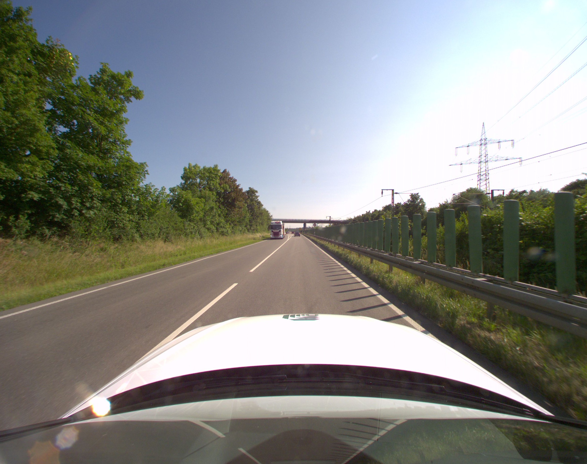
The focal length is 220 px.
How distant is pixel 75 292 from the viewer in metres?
5.83

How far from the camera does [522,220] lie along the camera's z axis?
5239 mm

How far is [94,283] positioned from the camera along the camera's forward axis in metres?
6.83

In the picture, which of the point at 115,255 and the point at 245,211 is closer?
the point at 115,255

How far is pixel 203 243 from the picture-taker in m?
21.6

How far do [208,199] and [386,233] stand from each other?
22008mm

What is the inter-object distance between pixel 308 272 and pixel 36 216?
11879 mm

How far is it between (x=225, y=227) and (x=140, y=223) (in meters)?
16.8

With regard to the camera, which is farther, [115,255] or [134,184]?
[134,184]

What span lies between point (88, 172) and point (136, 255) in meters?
4.52

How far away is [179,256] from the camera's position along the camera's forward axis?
1458 centimetres

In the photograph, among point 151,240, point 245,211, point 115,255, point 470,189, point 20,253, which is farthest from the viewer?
point 470,189

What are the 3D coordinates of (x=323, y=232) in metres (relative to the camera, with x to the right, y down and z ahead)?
(3.29, 0.25, 27.81)

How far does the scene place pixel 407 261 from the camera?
562cm

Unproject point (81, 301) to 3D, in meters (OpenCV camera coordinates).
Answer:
(-4.96, 1.60, 5.03)

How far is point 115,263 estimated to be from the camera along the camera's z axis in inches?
399

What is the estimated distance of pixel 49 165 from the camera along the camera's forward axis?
8.52 m

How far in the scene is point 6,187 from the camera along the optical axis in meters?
8.98

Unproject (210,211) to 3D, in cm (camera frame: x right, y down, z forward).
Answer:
(-1012, -217, 2553)

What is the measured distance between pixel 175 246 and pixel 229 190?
17515 millimetres

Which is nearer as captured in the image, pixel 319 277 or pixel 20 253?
pixel 319 277

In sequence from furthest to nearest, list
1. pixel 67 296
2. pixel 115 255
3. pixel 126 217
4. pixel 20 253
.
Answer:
pixel 126 217 > pixel 115 255 > pixel 20 253 > pixel 67 296

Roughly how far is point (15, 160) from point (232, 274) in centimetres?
834
